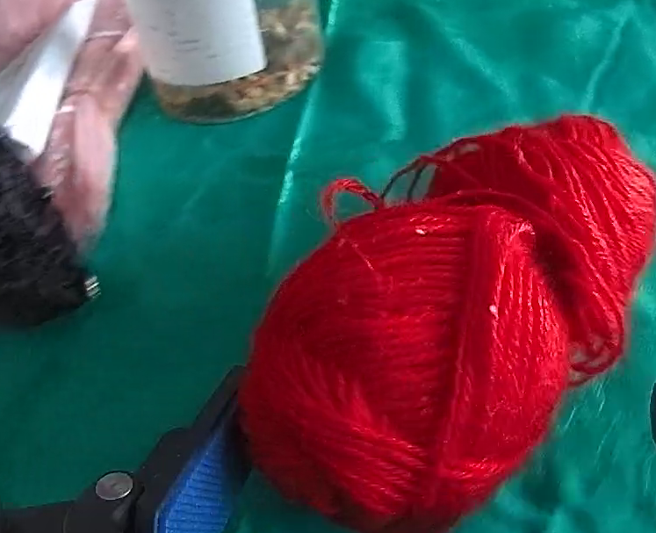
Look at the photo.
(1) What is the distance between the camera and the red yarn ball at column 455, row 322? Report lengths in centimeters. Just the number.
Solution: 8.4
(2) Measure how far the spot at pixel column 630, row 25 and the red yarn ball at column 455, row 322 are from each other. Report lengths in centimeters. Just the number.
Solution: 22.7
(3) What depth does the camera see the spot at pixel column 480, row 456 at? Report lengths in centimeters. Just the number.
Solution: 8.1
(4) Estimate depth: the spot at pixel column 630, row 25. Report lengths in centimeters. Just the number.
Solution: 22.0
